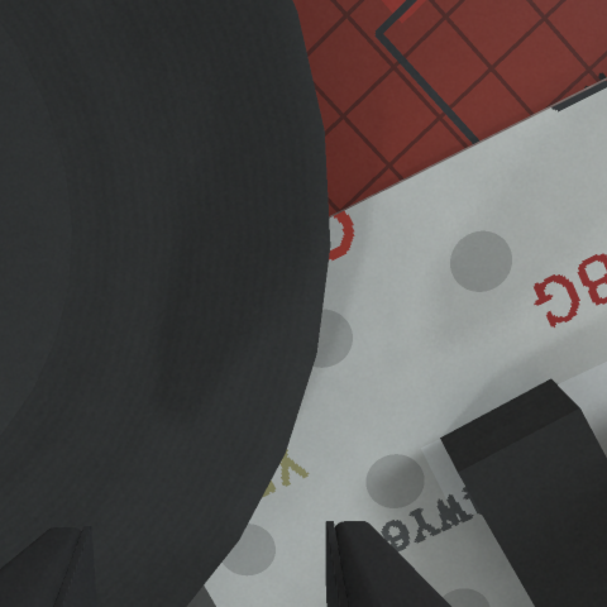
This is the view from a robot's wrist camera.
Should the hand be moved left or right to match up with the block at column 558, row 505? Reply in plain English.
That's right.
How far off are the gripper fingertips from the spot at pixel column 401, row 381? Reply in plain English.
6.3cm in a straight line.
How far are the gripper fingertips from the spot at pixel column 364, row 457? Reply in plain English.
Looks like 5.5cm.
